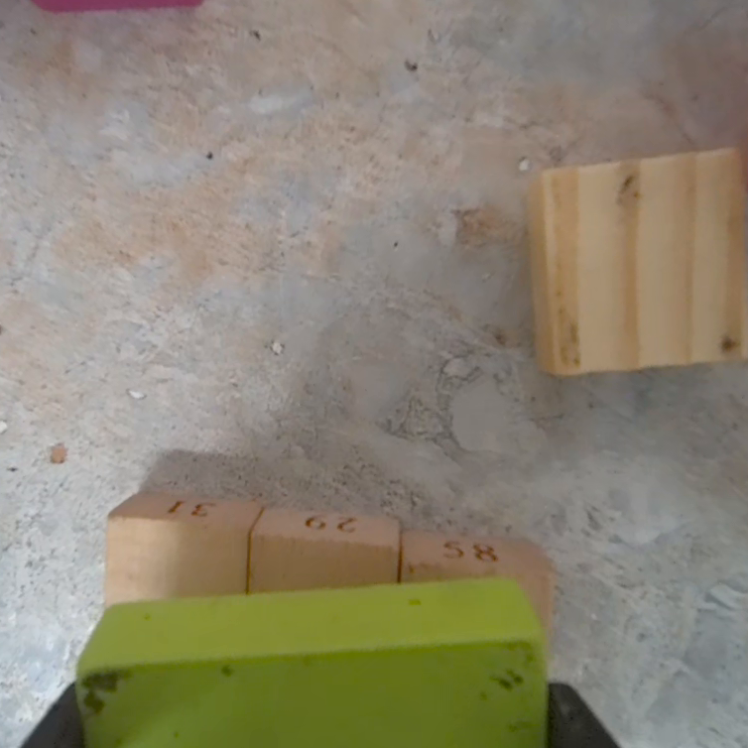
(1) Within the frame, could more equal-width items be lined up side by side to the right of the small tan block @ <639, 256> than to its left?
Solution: No
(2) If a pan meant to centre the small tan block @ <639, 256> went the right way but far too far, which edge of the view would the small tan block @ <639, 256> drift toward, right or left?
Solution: Left
